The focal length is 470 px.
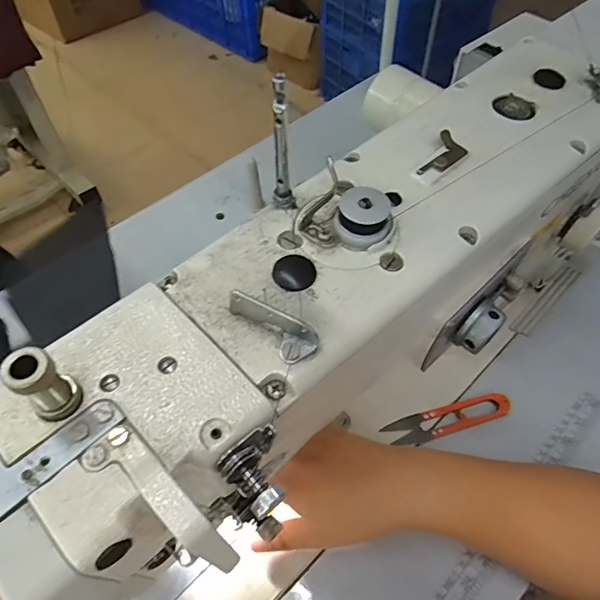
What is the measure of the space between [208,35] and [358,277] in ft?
8.122

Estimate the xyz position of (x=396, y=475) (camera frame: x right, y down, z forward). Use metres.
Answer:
(0.067, 0.121, 0.318)

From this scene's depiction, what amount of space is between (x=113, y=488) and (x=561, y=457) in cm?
38.4

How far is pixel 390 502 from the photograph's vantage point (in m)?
0.314

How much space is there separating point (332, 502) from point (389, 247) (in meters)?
0.193

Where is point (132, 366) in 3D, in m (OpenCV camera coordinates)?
(-0.070, 0.028, 0.195)

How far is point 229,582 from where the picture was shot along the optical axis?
0.346 m

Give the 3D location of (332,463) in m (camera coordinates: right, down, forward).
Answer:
(0.024, 0.118, 0.334)

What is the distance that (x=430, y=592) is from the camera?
34.1 centimetres

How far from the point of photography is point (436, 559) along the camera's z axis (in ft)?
1.163

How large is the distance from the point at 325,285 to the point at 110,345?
0.324ft

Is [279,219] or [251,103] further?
[251,103]

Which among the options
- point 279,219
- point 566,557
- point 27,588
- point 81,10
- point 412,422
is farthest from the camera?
point 81,10

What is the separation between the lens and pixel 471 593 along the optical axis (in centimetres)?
34.1

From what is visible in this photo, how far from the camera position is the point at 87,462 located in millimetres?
173

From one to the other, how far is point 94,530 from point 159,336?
0.077 m

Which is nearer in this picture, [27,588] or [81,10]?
[27,588]

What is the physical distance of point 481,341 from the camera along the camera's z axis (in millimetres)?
304

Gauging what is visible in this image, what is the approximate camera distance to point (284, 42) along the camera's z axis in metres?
1.946

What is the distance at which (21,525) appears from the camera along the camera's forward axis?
16.2cm

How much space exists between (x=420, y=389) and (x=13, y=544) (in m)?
0.355

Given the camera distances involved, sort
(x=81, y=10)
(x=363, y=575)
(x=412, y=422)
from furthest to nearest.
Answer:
(x=81, y=10) > (x=412, y=422) > (x=363, y=575)

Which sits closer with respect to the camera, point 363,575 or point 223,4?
point 363,575
